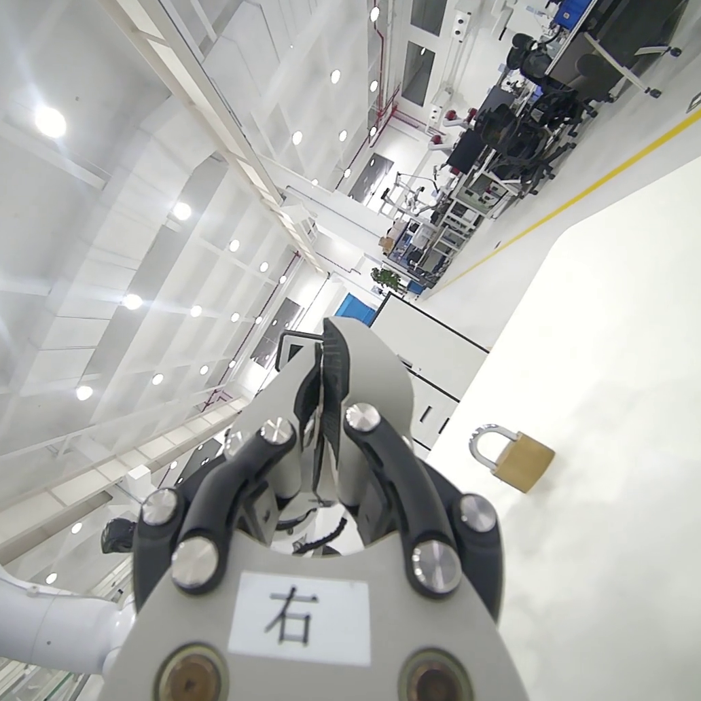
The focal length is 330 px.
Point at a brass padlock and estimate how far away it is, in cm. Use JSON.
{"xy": [514, 457], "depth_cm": 29.3}
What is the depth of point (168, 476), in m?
6.652
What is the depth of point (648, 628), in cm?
14.3
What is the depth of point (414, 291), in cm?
665.5
